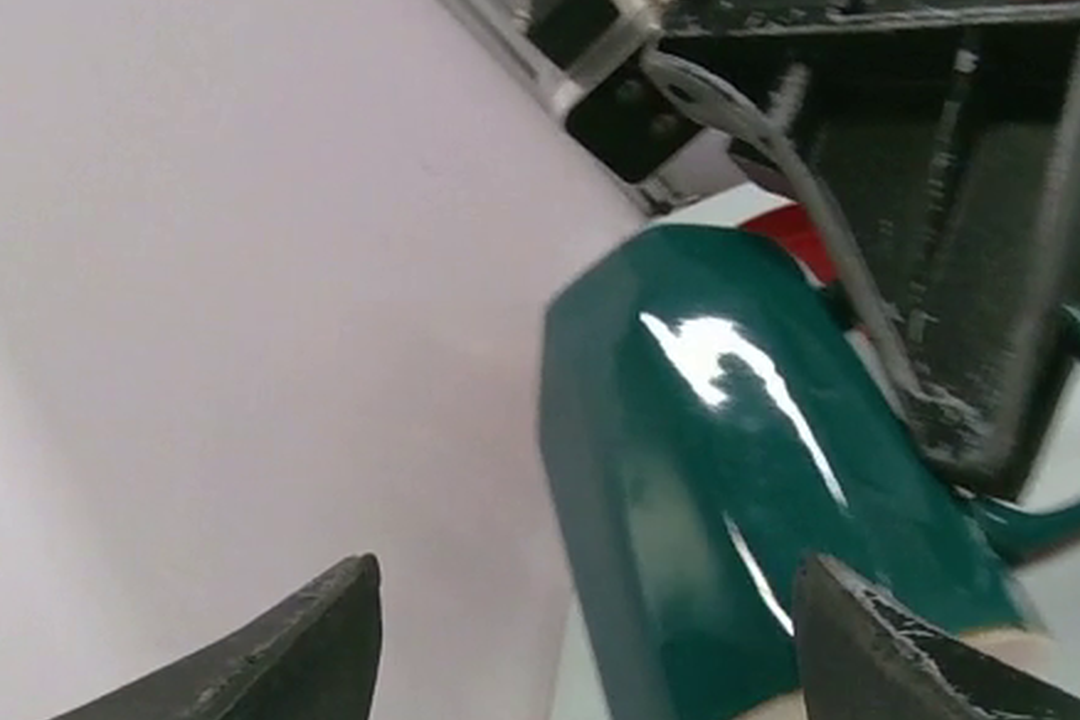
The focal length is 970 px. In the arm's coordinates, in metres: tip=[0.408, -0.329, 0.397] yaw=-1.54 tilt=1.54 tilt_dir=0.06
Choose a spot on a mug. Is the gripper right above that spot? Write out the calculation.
Mug: at (723, 445)
Spot straight below the gripper: (670, 632)
Gap right in the image: about 0.017 m
Gap up in the image: about 0.029 m
Image right, in the arm's axes = (cos(yaw), sin(yaw)) = (cos(-1.54), sin(-1.54)) = (0.031, -1.000)
Image up, in the arm's axes = (-sin(yaw), cos(yaw)) = (1.000, 0.031)
Move = gap right * image right + gap up * image up = 0.017 * (0.031, -1.000) + 0.029 * (1.000, 0.031) = (0.030, -0.016) m
New position = tip + move = (0.408, -0.329) + (0.030, -0.016) = (0.438, -0.345) m
Distance to move = sqrt(0.030^2 + (-0.016)^2) = 0.034 m
Lined up (within 0.02 m)? 0.034 >= 0.02, so no
